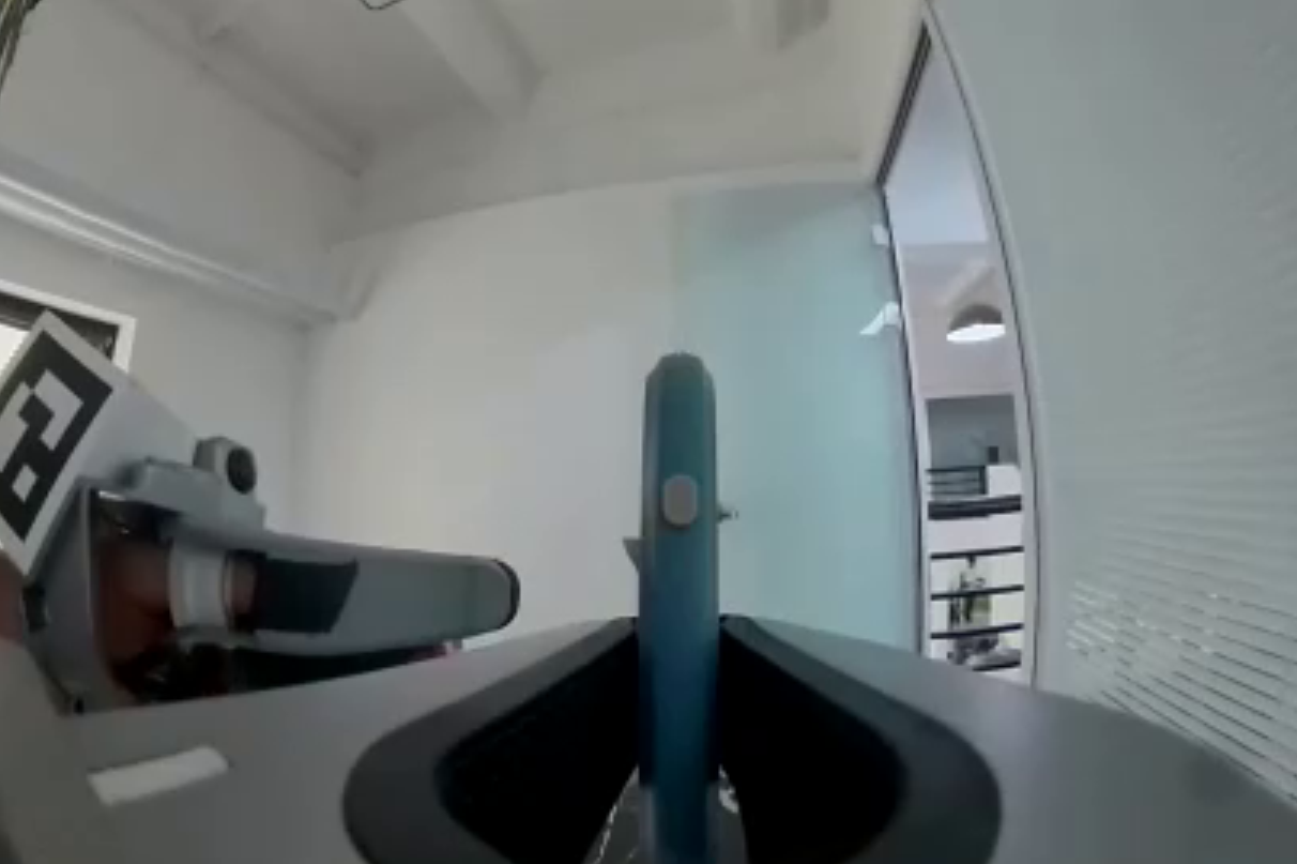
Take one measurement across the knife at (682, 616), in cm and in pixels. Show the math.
Physical span ≈ 1.6 cm
Endpoints: (639, 615), (716, 617)
Apparent span = √((716 - 639)² + (617 - 615)²) = 77 px
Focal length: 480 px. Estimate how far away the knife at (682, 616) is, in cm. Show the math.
Depth = focal length · physical span / apparent span = 480 · 1.6 / 77 = 10.0 cm
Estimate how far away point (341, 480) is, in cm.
223.4
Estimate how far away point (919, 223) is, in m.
2.119
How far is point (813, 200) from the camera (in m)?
2.015
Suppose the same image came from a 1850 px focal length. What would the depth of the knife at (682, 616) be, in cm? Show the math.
Depth = focal length · physical span / apparent span = 1850 · 1.6 / 77 = 38.4 cm
